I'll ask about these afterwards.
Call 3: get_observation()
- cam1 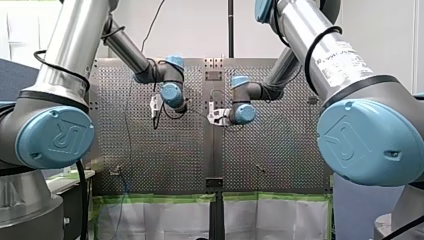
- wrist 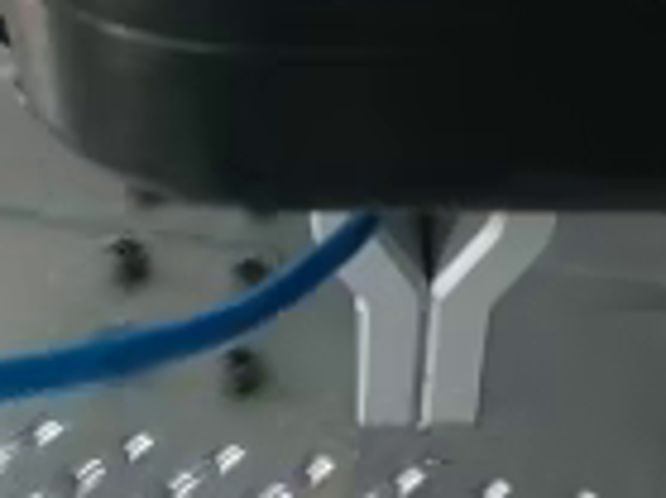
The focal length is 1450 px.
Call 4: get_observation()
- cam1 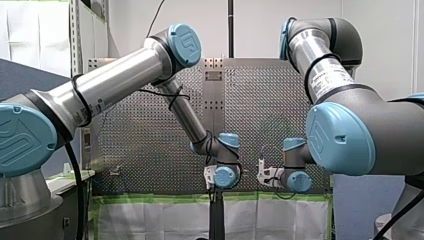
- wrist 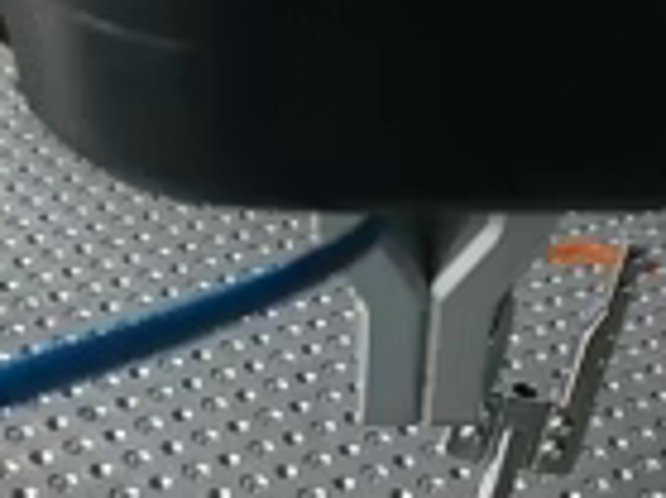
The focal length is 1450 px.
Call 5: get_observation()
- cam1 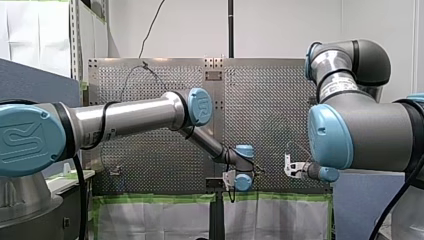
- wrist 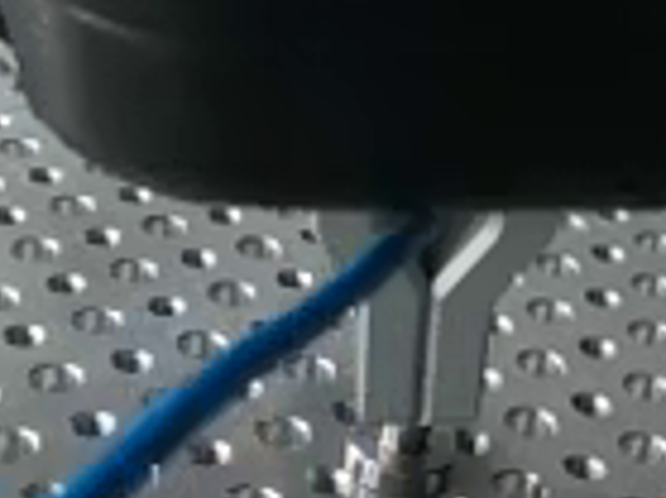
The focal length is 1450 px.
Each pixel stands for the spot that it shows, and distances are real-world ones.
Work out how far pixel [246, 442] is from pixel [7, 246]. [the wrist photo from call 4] 0.150 metres.
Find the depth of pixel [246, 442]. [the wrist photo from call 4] 0.502 metres.
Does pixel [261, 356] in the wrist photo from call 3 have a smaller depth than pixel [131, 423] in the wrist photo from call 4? Yes.
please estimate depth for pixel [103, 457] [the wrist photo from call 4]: 0.480 metres.
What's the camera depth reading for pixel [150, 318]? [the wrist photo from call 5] 0.267 metres.
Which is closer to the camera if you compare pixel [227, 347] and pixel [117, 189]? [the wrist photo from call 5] Pixel [227, 347].
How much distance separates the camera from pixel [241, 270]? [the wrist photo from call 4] 0.608 metres.
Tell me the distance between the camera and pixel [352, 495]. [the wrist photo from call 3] 0.311 metres.
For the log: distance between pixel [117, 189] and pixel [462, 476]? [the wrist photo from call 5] 0.111 metres.
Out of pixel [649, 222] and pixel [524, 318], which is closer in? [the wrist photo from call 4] Pixel [524, 318].
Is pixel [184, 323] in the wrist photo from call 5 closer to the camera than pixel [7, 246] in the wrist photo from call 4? Yes.
